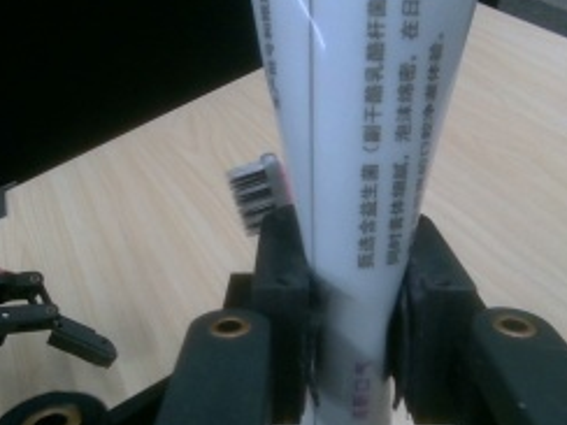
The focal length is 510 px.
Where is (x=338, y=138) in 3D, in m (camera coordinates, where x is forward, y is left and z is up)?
(0.066, -0.007, 0.010)

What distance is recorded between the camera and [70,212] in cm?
44.1

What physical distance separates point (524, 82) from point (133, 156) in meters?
0.363

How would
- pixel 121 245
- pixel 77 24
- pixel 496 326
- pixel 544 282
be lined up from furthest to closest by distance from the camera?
1. pixel 77 24
2. pixel 121 245
3. pixel 544 282
4. pixel 496 326

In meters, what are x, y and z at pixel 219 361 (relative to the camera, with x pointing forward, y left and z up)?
(0.062, 0.008, -0.018)

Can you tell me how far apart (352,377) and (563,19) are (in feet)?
7.220

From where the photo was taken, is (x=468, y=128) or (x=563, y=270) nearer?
(x=563, y=270)

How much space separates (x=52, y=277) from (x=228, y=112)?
219 millimetres

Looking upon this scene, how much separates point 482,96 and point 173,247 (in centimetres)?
29.8

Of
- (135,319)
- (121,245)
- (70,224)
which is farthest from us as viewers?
(70,224)

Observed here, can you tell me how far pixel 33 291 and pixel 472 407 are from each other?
0.288m

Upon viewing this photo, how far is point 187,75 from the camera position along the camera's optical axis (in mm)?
606

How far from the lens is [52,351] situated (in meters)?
0.347

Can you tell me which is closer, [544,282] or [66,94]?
[544,282]

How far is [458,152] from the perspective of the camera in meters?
0.404

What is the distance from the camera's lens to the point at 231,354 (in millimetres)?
63

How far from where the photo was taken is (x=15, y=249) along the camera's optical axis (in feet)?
1.385

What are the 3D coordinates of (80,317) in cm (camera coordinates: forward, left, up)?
(36.2, 14.4, -7.4)

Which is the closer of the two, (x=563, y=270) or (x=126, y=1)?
(x=563, y=270)

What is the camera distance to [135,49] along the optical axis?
0.561m

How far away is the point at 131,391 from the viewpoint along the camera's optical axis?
31.6 centimetres

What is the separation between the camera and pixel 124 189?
44.7 centimetres

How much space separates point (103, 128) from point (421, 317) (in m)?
0.581
